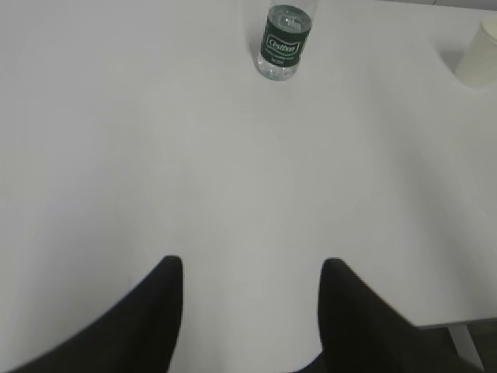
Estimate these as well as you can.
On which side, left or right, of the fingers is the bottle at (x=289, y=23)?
right
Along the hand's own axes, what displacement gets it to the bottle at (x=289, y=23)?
1.7 in right, 3.1 in up, 15.9 in forward
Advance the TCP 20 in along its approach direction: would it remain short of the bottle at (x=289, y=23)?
no
